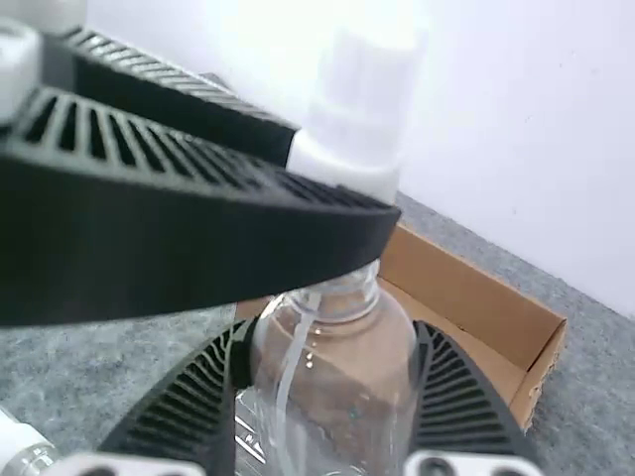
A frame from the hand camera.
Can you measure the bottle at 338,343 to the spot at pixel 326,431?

2.4 cm.

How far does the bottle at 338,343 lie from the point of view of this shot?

10.0 cm.

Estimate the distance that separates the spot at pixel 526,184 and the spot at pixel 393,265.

16.7 cm.

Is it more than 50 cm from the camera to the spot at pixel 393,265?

No.

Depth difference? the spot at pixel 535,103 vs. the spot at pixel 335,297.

28.8 cm.

